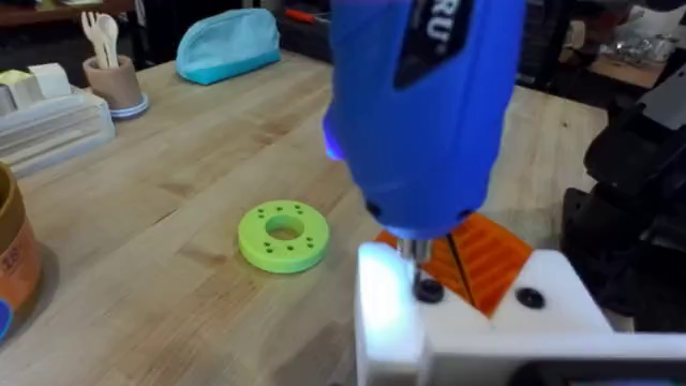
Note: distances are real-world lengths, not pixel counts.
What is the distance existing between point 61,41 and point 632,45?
290.0 centimetres

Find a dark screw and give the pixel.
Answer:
[428,290]

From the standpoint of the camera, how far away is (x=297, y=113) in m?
0.624

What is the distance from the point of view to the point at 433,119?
84 millimetres

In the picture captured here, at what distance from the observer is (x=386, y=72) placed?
0.275 ft

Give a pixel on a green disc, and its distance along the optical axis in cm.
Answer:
(283, 235), 39.8 cm

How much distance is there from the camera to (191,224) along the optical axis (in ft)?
1.307

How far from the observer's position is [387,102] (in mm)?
85

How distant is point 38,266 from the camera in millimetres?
298

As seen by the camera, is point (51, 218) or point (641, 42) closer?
point (51, 218)

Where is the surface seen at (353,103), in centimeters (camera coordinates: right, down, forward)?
(0.3, -2.2, 9.0)

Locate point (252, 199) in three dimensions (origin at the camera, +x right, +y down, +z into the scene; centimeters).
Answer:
(-9.9, 0.3, 44.1)

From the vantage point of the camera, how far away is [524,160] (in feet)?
1.954

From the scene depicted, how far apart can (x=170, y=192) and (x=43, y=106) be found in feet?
0.585

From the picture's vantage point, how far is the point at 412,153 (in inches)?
3.43

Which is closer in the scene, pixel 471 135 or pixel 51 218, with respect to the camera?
pixel 471 135

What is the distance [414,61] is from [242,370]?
10.69 inches

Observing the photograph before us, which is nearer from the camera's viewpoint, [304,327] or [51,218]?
[304,327]

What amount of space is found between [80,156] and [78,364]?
28.3cm
